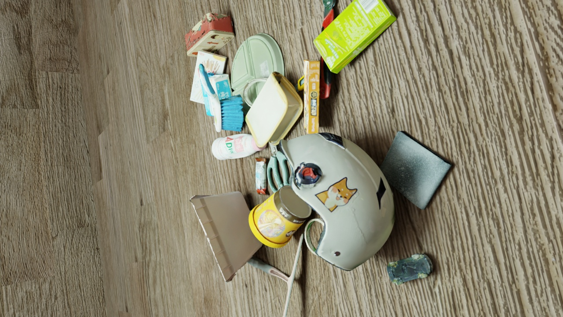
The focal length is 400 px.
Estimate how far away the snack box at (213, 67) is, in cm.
123.6
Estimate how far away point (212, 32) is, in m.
1.17
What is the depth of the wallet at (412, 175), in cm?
72.9
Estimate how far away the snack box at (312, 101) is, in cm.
87.9
